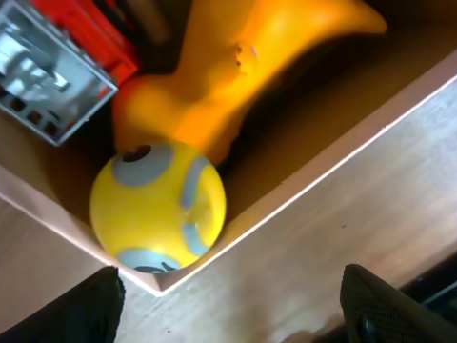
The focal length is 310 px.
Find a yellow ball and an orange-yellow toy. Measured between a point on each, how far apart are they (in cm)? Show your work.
Yellow ball: at (157, 205), depth ≈ 11.8 cm
Orange-yellow toy: at (233, 76), depth ≈ 13.6 cm
Difference across the image ≈ 6.2 cm
Depth difference = 13.6 - 11.8 = 1.8 cm
Total distance = sqrt(difference across the image^2 + depth difference^2) = sqrt(6.2^2 + 1.8^2) = 6.5 cm
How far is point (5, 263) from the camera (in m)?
0.251
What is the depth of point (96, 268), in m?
0.265
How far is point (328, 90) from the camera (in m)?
0.181
